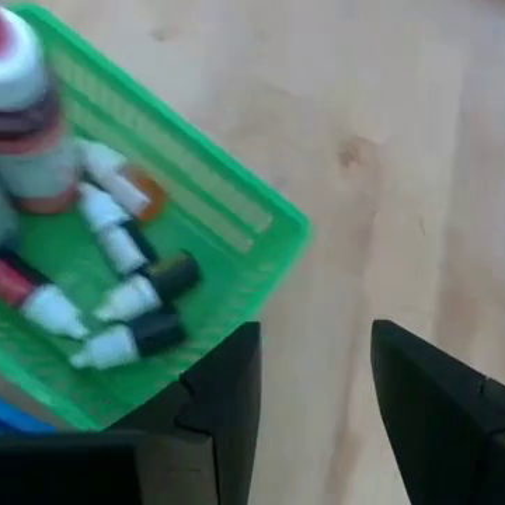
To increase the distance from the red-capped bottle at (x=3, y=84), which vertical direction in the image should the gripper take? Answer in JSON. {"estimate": "down"}
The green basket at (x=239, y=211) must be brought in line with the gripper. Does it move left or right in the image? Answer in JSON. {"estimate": "right"}
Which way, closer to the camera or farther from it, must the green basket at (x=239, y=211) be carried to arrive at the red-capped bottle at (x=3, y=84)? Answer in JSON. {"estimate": "closer"}
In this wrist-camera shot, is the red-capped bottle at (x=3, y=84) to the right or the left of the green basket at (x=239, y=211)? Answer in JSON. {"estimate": "left"}
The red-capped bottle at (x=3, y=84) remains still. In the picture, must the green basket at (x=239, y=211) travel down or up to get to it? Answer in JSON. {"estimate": "up"}
